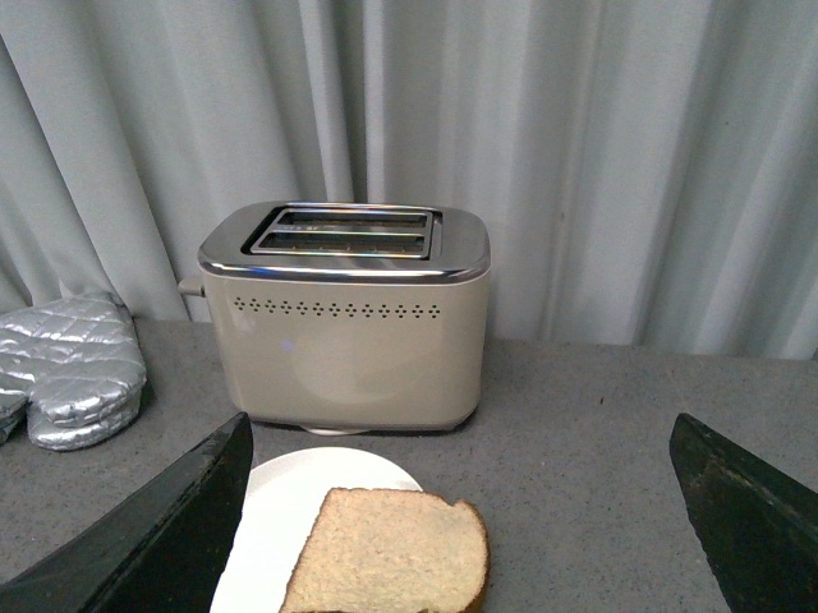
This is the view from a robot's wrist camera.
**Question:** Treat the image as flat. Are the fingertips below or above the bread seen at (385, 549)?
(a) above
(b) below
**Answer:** a

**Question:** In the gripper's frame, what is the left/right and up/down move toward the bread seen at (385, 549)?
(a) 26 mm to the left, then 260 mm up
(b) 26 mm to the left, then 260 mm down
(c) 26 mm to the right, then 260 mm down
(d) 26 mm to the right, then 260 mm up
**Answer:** b

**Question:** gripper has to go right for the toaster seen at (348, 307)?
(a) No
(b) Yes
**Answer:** a

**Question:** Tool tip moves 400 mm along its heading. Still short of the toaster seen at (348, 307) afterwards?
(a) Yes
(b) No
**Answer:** b

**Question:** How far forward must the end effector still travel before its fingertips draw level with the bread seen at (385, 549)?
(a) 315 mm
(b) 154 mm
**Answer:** b

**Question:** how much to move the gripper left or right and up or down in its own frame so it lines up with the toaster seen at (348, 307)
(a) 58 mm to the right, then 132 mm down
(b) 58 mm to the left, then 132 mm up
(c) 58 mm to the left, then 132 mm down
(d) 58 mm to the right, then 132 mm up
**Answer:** c

